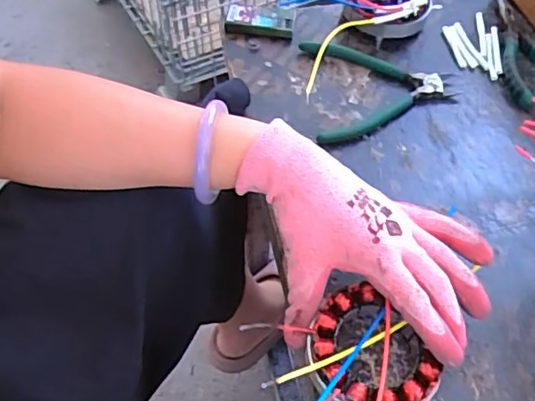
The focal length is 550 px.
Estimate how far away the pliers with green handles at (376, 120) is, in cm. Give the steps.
Endpoints: (299, 45), (454, 101)
Real size ≈ 15.3 cm
Size in the image = sqrt((454 - 299)^2 + (101 - 45)^2) = 165 px
Distance = focal length * real size / size in the image = 550 * 15.3 / 165 = 51.0 cm
